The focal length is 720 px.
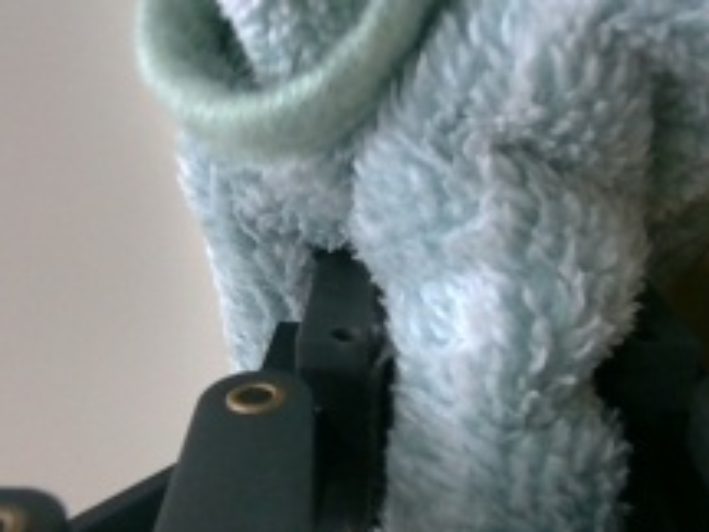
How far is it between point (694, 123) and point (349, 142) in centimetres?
3.5

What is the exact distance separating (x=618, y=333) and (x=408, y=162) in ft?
0.087

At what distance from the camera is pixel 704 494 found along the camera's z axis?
70mm

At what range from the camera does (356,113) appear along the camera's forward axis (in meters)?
0.073

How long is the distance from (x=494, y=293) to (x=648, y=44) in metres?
0.027

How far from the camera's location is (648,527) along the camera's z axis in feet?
0.248

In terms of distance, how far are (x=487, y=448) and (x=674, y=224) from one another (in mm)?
39

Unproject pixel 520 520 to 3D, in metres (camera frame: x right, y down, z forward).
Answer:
(0.016, 0.024, 0.067)

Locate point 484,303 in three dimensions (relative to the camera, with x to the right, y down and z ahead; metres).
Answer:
(0.012, 0.004, 0.067)

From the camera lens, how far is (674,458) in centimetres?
7.4

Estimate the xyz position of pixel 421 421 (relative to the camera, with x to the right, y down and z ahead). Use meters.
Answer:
(0.007, 0.016, 0.072)

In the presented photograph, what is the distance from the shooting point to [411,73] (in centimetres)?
7.0

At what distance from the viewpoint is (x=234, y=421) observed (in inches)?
2.71

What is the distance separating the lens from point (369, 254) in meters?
0.078

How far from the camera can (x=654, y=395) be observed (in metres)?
0.074

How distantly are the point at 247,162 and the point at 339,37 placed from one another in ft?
0.056

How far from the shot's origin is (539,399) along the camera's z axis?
66mm
